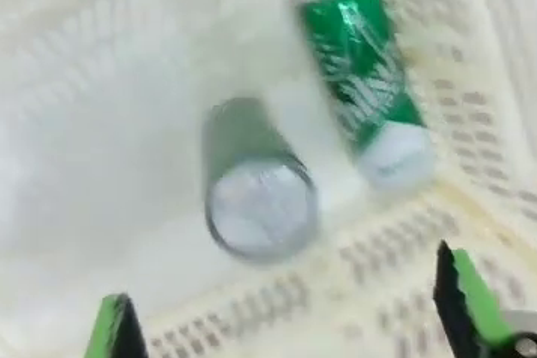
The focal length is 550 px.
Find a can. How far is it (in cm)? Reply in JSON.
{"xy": [343, 17], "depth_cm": 29.6}
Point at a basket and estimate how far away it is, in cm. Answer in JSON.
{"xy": [3, 178], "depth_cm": 34.7}
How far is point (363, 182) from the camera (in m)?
0.381
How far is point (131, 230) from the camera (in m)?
0.371
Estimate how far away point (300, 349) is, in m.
0.296
